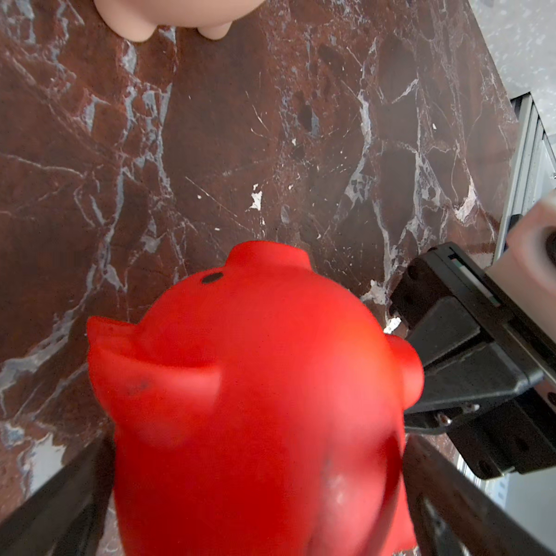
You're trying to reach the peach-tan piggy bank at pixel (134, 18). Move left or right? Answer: For the peach-tan piggy bank at pixel (134, 18), it's left.
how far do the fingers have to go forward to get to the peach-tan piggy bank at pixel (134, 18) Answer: Close to 115 mm.
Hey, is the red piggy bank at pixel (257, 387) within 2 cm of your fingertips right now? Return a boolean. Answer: False
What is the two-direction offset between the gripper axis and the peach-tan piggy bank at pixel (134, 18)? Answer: In the gripper frame, pointing the fingers straight at the peach-tan piggy bank at pixel (134, 18) calls for a shift of 56 mm to the left and 123 mm up.
